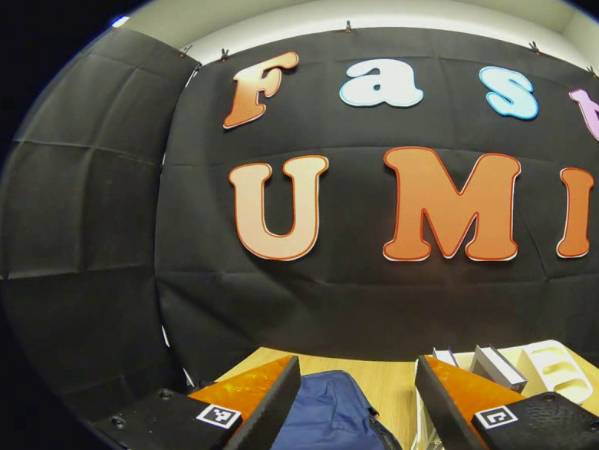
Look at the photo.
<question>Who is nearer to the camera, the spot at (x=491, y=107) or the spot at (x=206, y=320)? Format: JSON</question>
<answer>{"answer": "spot at (x=491, y=107)"}</answer>
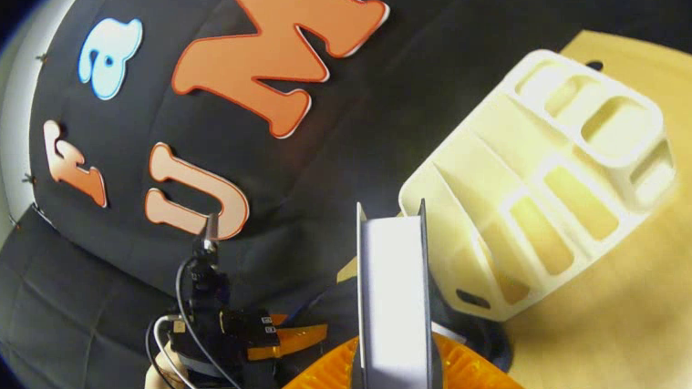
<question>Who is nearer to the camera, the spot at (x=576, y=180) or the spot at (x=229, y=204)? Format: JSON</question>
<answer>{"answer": "spot at (x=576, y=180)"}</answer>
